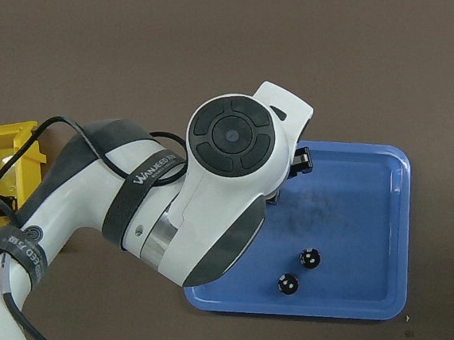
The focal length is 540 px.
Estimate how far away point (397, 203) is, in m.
0.836
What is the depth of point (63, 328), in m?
0.830
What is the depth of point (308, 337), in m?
0.836
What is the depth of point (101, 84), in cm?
87.9
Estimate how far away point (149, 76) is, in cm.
88.2
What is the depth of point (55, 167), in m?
0.458
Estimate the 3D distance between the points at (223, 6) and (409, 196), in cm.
43.1
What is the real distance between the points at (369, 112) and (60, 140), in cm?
49.3
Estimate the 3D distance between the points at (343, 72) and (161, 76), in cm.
29.4
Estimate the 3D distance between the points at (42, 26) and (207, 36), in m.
0.268
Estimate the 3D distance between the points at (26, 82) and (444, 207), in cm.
69.8
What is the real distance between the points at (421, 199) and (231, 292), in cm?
32.8
